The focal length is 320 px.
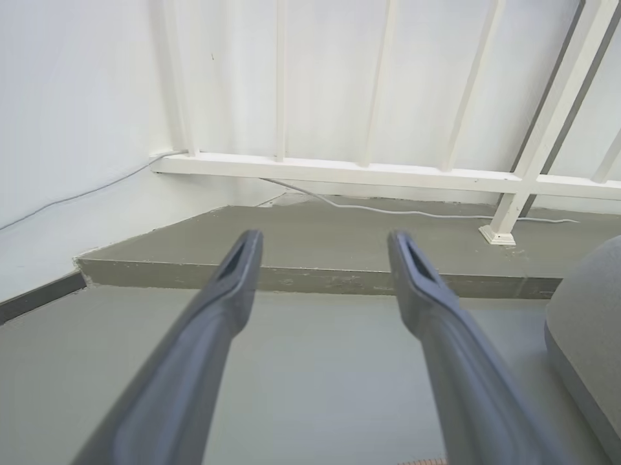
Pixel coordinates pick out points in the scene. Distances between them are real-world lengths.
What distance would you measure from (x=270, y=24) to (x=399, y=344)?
2.414ft

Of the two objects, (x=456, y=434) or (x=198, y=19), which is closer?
(x=456, y=434)

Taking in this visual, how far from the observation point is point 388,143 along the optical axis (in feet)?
2.791

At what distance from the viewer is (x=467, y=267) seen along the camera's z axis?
0.732 metres

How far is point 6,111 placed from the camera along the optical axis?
467 millimetres

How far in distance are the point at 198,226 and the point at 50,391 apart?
426 mm

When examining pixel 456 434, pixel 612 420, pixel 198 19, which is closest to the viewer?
pixel 456 434

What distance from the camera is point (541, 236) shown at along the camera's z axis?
2.819 ft

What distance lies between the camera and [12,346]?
22.68 inches

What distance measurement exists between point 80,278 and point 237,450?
19.86 inches

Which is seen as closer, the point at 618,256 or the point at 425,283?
the point at 425,283

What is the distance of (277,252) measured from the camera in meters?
0.732

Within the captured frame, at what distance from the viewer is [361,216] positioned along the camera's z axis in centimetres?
88.9

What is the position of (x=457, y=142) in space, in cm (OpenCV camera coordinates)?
(31.9, -19.7, 67.4)

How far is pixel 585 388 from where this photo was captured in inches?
18.77

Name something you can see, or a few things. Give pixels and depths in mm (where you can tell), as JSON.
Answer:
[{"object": "cable", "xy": [416, 212]}, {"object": "white railing", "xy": [392, 174], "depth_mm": 700}]

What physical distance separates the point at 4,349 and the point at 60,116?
44.3cm

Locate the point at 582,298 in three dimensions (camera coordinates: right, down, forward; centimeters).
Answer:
(43.6, 10.6, 49.2)
